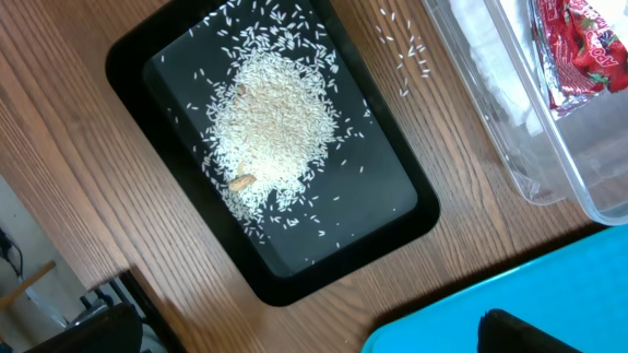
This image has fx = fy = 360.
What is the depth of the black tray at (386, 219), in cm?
34.3
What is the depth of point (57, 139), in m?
0.349
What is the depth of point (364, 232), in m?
0.353
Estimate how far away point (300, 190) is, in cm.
34.5
